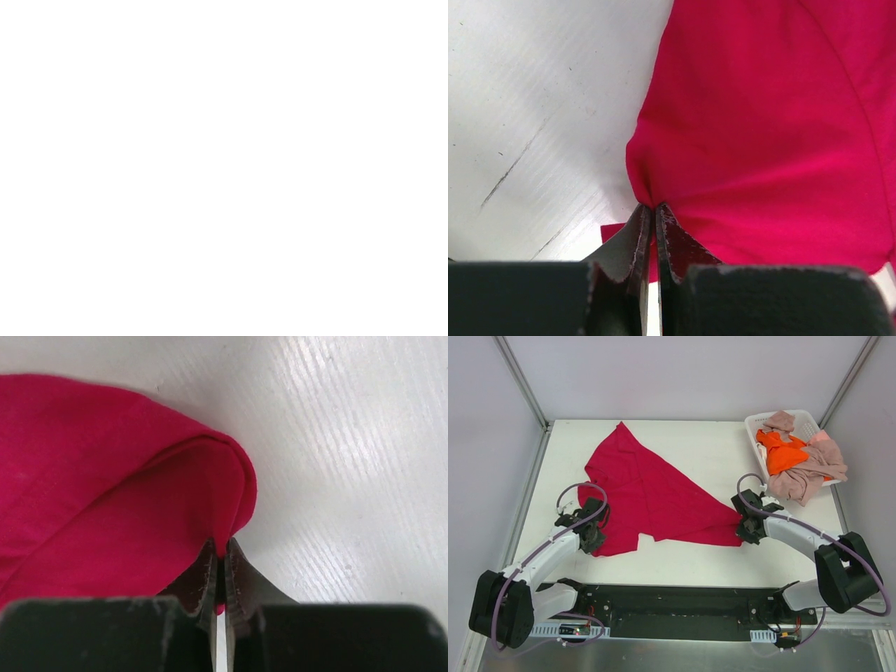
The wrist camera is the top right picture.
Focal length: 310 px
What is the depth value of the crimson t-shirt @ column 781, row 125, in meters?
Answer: 0.153 meters
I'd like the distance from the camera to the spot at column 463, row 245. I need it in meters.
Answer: 0.173 meters
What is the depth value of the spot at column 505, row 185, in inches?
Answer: 6.3 inches
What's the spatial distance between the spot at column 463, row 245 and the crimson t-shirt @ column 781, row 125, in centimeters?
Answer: 18.8 centimeters
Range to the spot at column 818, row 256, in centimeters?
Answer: 18.7 centimeters
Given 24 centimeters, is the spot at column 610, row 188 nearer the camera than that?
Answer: yes
